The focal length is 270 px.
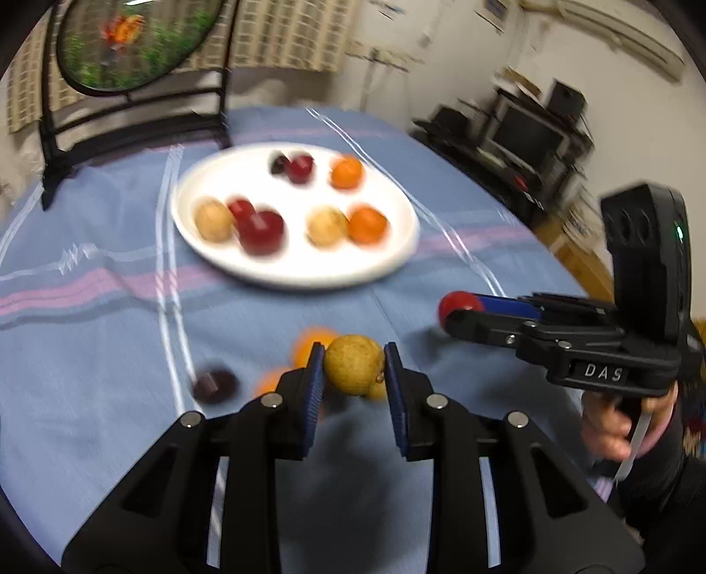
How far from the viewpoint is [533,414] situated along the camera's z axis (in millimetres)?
178

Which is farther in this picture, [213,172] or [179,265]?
[213,172]

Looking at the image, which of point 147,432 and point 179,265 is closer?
point 147,432

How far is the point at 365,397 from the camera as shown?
0.169m

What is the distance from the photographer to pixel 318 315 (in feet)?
0.670

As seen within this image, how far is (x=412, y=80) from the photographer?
1063 mm

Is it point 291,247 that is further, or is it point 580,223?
point 580,223

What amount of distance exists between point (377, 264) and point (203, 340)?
14.2 cm

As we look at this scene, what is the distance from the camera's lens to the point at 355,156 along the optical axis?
416mm

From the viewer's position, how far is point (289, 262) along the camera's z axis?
229 mm

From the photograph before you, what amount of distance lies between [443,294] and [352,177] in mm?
178

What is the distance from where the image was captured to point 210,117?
1.156ft

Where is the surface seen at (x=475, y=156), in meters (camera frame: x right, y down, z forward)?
(0.524, -0.526, 0.986)

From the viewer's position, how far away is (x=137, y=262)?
0.190 metres

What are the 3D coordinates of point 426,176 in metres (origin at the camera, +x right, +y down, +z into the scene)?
(0.125, -0.177, 0.428)

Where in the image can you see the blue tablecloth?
(110, 309)

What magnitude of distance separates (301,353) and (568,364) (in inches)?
5.51

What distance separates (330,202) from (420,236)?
0.113 m
